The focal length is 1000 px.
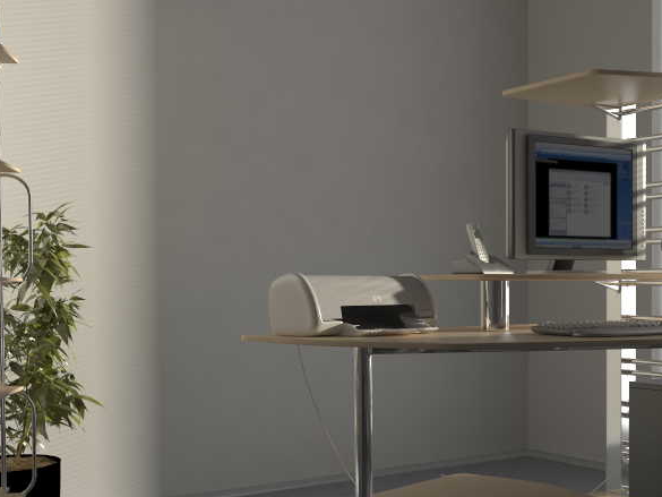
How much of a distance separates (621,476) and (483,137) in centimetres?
204

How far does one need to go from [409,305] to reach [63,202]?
160 centimetres

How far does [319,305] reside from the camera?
2.49 meters

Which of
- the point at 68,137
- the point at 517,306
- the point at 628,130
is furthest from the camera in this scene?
the point at 517,306

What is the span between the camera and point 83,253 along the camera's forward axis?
384cm

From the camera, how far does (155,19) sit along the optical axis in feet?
13.2

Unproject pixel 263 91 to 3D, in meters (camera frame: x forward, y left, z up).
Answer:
(4.26, 0.28, 0.65)

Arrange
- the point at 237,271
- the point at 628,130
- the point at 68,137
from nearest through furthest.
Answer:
the point at 628,130 → the point at 68,137 → the point at 237,271

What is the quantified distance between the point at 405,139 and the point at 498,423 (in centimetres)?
146

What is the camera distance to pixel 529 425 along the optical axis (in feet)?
16.3

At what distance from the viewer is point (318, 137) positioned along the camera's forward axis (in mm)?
4388

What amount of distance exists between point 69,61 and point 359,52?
4.21ft

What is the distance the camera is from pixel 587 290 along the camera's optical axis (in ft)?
15.2

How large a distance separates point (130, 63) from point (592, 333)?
2313 mm

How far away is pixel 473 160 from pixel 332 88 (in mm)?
832

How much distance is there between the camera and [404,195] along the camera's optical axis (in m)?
4.61

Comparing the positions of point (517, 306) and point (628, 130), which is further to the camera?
point (517, 306)

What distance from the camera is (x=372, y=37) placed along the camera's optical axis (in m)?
4.55

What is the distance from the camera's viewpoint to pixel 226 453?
162 inches

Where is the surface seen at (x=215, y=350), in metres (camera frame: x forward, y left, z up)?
(4.10, 0.46, -0.41)

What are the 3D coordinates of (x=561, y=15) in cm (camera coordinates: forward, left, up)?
(484, -111, 112)

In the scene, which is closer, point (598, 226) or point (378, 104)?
point (598, 226)

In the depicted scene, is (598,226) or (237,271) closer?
(598,226)
